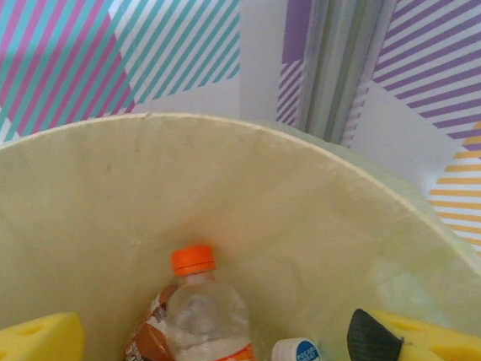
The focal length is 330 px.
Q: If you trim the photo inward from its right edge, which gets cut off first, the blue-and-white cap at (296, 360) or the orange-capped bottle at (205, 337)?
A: The blue-and-white cap
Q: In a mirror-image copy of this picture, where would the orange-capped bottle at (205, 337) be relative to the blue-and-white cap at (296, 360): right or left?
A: Right
